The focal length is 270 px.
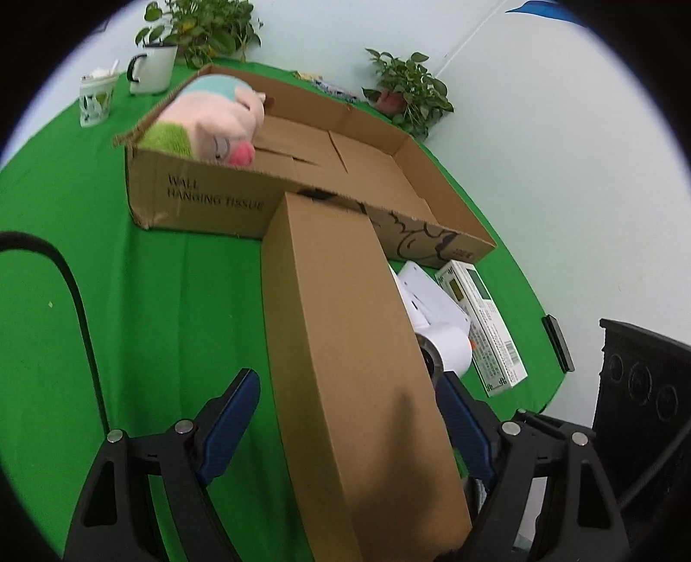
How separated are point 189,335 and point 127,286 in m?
0.062

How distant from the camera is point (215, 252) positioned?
0.195 m

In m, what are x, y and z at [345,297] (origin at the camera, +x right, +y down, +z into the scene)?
(-0.002, -0.001, 0.162)

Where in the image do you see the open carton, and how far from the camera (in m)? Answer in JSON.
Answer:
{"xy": [207, 203], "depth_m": 0.169}

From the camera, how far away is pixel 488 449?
6.4cm

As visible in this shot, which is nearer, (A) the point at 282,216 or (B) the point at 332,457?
(B) the point at 332,457

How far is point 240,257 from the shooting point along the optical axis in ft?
0.677

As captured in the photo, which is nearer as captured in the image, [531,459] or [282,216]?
[531,459]

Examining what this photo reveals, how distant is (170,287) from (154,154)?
95 mm

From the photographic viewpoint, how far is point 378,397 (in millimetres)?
134

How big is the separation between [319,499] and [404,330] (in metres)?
0.117

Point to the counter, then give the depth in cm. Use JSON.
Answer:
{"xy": [130, 303], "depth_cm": 13.6}

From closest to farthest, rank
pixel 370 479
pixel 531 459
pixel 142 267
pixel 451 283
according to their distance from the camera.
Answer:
pixel 531 459 < pixel 370 479 < pixel 142 267 < pixel 451 283

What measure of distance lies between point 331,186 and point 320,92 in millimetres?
740

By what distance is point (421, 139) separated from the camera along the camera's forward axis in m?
1.021

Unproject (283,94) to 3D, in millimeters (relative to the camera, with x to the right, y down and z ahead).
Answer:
(-116, -369, 363)

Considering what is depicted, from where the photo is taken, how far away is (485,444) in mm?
66

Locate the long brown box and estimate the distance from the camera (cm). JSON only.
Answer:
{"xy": [346, 346], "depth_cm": 14.3}

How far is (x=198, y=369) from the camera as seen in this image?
144 millimetres

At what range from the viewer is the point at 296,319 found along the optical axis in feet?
0.477
